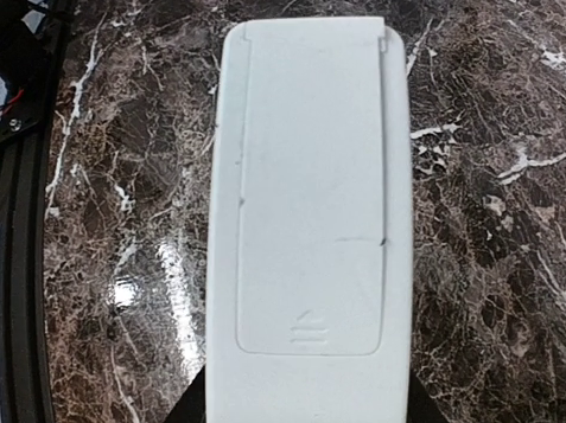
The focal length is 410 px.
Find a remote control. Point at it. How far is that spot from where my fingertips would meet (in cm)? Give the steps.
Where the fingertips would meet: pixel (305, 370), depth ~ 9.4 cm
Remote control: pixel (310, 223), depth ~ 6.6 cm
Forward = object depth - fingertip depth = 6.6 - 9.4 = -2.8 cm
Right of the fingertips ~ 0.1 cm
Down from the fingertips ~ -4.2 cm
Straight-line distance = sqrt(forward**2 + right**2 + down**2) = sqrt((-2.8)**2 + 0.1**2 + (-4.2)**2) = 5.0 cm
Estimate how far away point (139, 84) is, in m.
0.361
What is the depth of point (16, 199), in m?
0.313
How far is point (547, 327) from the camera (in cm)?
19.6
